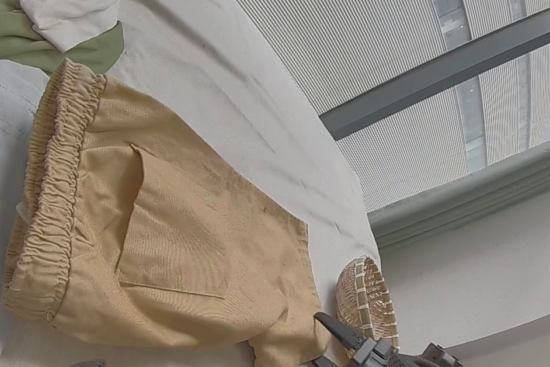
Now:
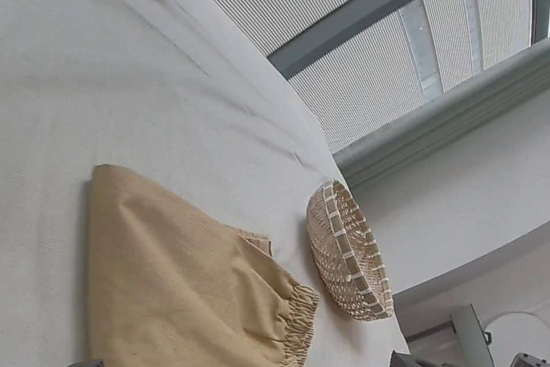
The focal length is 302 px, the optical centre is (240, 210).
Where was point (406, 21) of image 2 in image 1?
[457, 97]
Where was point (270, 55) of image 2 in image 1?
[323, 114]
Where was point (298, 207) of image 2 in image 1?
[331, 276]
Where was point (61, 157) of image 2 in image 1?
hidden
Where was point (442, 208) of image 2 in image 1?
[468, 279]
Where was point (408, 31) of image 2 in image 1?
[458, 106]
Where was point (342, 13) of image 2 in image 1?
[398, 83]
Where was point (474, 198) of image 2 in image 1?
[501, 274]
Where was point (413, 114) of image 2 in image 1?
[452, 185]
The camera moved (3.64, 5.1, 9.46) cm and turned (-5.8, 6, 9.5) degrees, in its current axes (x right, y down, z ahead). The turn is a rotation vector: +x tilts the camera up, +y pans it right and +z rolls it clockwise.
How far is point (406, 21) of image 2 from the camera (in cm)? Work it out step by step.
Match in image 1: (457, 97)
Lens distortion: too large to triangulate
Estimated depth ≈ 116.8 cm
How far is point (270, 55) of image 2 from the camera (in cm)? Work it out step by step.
Match in image 1: (323, 114)
Lens distortion: too large to triangulate
Estimated depth ≈ 134.9 cm
